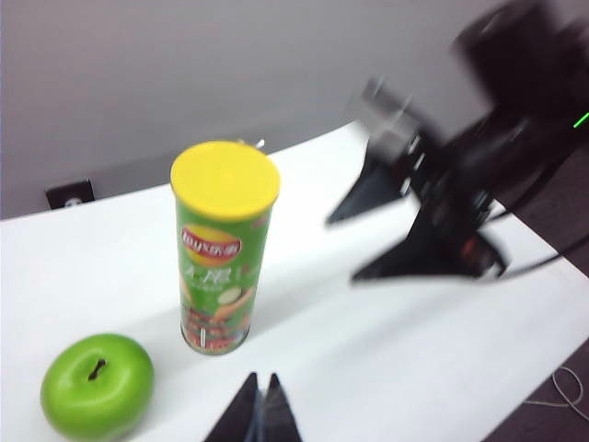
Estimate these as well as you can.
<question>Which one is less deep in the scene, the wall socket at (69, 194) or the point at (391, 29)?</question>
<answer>the wall socket at (69, 194)</answer>
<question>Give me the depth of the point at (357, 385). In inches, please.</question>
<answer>That's 16 in.</answer>
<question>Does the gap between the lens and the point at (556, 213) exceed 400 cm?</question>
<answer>no</answer>
